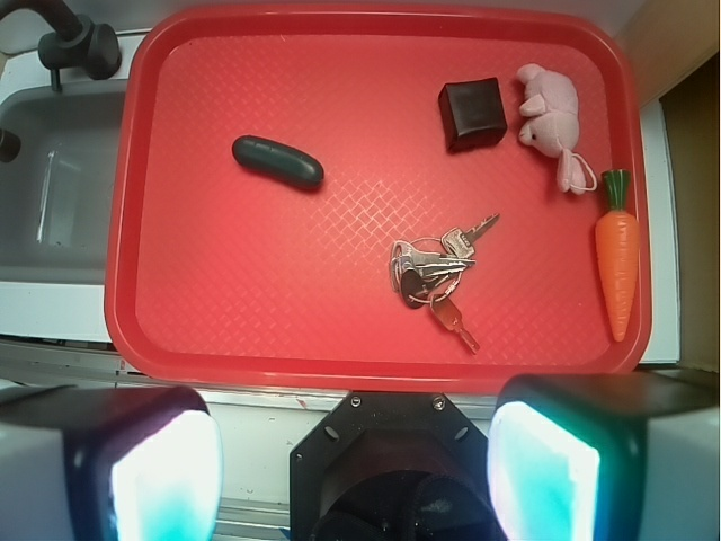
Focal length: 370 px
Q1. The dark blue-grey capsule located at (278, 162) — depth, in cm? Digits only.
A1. 28.3

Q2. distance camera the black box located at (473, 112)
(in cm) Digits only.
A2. 27.4

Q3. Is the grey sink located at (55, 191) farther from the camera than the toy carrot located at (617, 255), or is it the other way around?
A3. grey sink

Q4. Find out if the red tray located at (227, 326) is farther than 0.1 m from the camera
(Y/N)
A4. Y

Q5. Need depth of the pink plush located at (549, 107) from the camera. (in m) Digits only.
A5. 0.266

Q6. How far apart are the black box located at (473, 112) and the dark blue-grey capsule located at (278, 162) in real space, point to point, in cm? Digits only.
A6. 15.2

